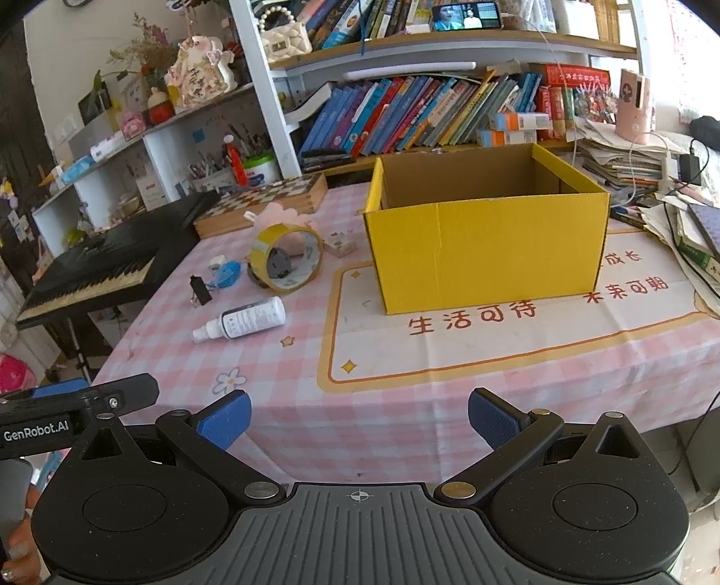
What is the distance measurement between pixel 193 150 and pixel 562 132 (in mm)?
1131

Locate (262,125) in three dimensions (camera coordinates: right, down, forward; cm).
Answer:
(-30.8, -57.4, 89.2)

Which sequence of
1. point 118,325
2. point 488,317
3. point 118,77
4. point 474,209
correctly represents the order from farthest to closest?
point 118,325 → point 118,77 → point 488,317 → point 474,209

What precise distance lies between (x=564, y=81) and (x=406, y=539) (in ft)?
3.229

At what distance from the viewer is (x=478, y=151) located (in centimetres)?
42.3

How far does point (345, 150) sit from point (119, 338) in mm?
1246

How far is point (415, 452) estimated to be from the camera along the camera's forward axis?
317 mm

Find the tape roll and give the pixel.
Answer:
(288, 258)

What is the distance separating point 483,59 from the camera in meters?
0.653

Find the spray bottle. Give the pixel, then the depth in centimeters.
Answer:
[245, 320], 36.6 centimeters

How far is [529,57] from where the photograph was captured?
642 mm

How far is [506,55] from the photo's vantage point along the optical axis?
64.1 centimetres

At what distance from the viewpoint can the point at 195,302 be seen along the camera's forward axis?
47.8 cm

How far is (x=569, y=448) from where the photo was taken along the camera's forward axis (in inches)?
2.81

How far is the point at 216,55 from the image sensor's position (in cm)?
54.2

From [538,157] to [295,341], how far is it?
40.6 centimetres

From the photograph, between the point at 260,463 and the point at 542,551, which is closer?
the point at 542,551

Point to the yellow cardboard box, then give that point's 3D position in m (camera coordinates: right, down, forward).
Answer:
(486, 252), at (0.116, -0.056, 0.298)

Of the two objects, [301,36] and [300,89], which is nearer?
[301,36]

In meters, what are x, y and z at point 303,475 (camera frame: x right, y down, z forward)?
(-0.074, 0.207, 0.385)
